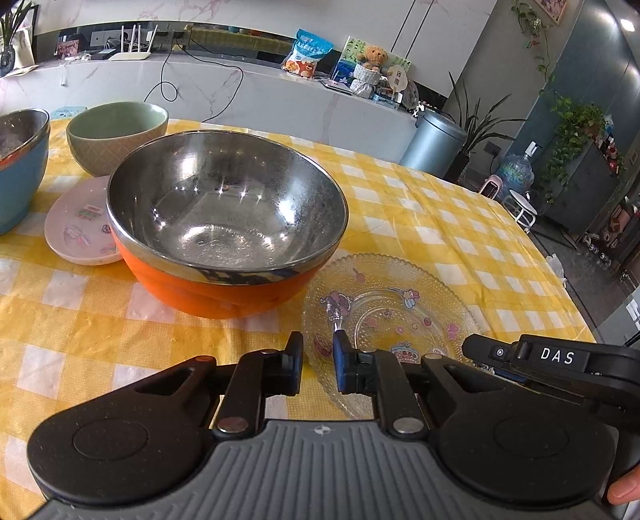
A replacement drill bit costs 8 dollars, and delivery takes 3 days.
**Question:** Is the orange steel bowl @ (224, 224) at a shallower depth than point (466, 56)? Format: JSON
**Answer:** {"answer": true}

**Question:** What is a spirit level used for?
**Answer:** It is used to check whether a surface is perfectly horizontal or vertical.

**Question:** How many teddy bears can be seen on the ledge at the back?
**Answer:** There is one teddy bear.

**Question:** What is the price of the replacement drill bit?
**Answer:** 8 dollars

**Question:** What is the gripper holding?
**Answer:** Nothing

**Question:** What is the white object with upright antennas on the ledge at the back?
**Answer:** A Wi-Fi router

